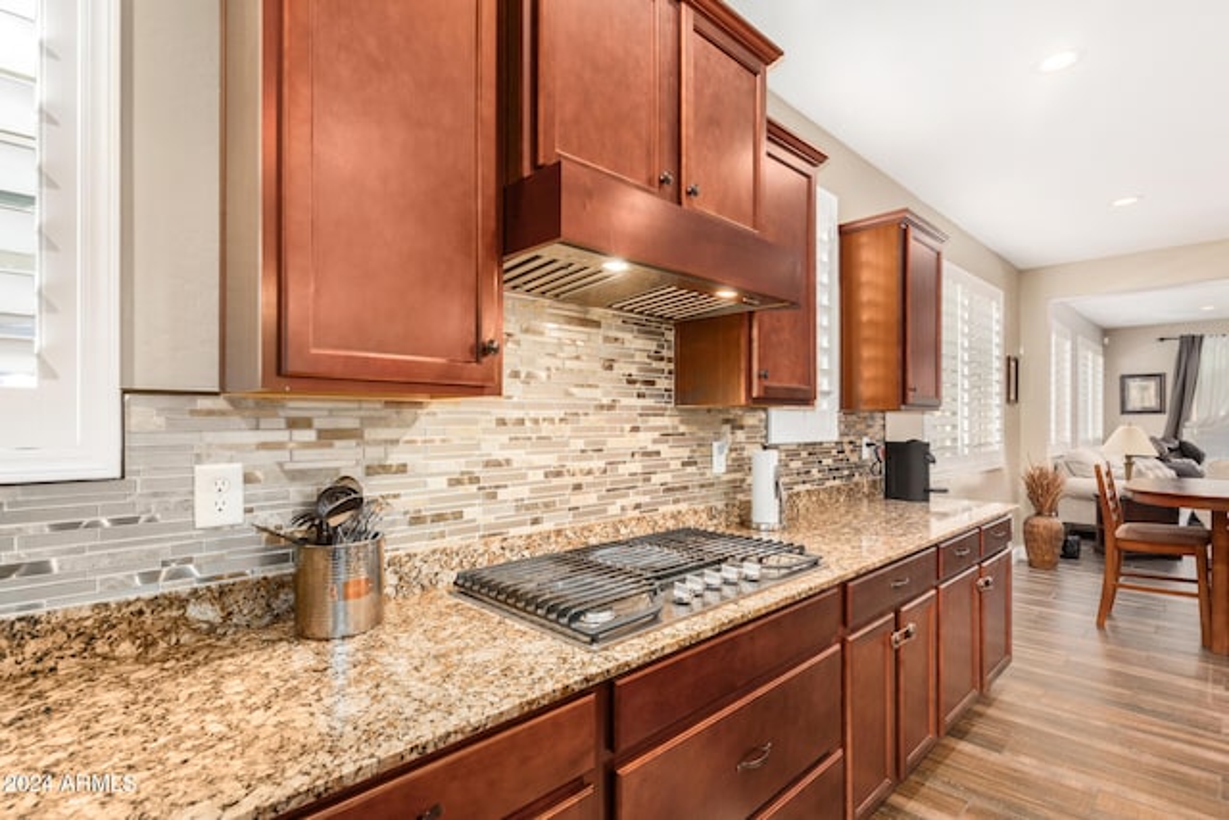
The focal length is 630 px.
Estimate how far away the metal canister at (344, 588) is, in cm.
118.1
